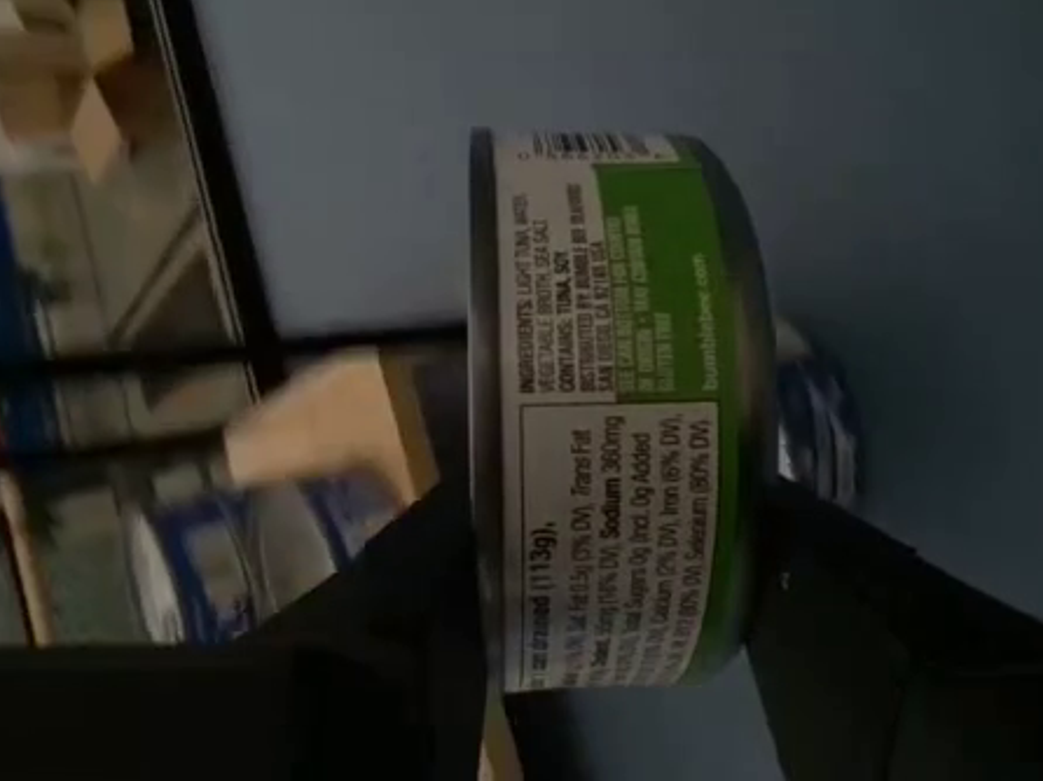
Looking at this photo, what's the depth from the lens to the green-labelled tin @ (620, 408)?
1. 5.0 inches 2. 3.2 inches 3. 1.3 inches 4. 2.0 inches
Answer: 2.
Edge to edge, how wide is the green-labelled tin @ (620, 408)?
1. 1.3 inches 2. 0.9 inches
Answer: 1.
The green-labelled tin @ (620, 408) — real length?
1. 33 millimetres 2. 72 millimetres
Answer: 2.
